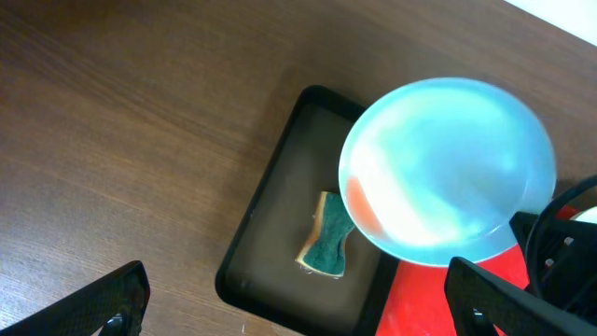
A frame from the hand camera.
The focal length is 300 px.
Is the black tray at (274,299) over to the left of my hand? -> yes
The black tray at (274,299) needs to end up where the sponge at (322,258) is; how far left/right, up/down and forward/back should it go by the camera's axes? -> 5.5 cm right, 5.0 cm up, 0.5 cm back
